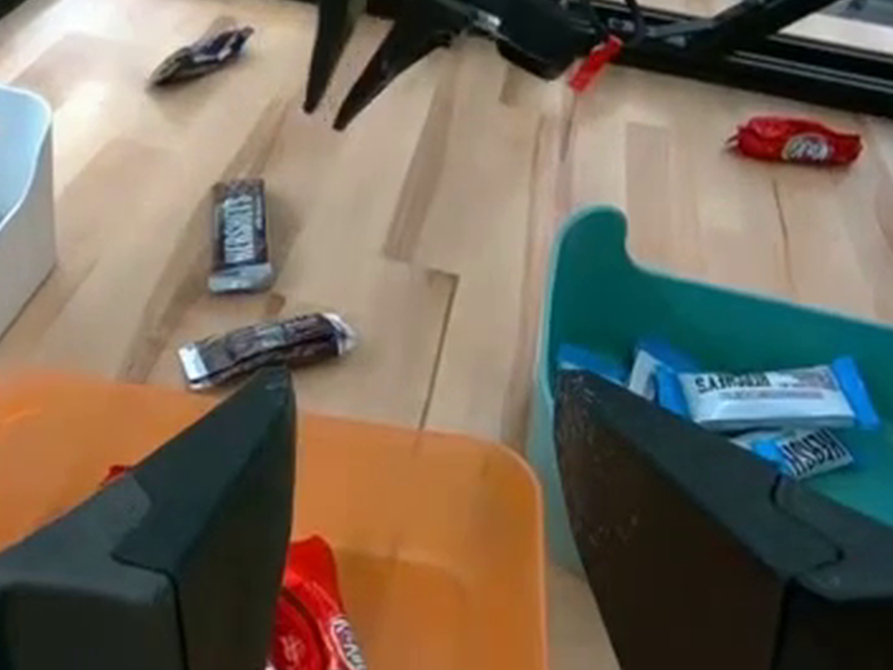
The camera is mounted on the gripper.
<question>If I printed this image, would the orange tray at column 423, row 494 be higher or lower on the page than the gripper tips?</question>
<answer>Lower</answer>
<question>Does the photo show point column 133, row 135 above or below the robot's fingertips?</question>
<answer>Above</answer>
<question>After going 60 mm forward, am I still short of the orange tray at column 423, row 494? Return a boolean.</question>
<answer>True</answer>
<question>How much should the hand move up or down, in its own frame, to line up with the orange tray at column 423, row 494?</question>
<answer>115 mm down</answer>
